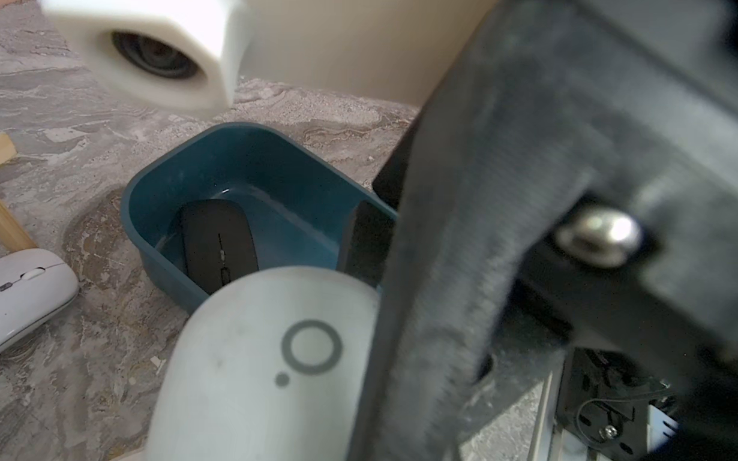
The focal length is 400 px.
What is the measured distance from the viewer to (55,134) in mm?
339

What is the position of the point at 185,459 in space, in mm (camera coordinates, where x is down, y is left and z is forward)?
(35, 30, 60)

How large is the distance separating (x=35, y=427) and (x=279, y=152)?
0.259 metres

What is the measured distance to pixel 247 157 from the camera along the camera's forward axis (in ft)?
1.157

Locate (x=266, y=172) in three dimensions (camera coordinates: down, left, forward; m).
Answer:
(-0.050, 0.097, 0.365)

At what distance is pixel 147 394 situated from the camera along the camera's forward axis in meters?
0.242

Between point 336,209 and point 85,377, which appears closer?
point 85,377

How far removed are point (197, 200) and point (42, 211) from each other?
0.409ft

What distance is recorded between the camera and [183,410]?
2.50 inches

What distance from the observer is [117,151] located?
1.159 ft

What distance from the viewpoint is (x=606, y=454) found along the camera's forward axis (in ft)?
1.131

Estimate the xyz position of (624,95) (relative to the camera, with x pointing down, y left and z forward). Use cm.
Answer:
(-1.2, -2.4, 4.5)

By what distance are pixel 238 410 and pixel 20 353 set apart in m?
0.268

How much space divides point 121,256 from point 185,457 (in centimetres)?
28.7

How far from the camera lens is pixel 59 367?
0.754 feet

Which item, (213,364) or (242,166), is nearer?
(213,364)

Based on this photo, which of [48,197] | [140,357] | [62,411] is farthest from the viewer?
[48,197]

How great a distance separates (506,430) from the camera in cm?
32.9

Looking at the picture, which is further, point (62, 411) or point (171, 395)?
point (62, 411)

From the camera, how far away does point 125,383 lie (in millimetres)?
240

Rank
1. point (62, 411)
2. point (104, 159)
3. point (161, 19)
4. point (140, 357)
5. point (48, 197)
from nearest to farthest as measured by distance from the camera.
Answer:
point (161, 19)
point (62, 411)
point (140, 357)
point (48, 197)
point (104, 159)

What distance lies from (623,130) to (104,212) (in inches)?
14.27

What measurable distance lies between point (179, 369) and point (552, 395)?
0.367m
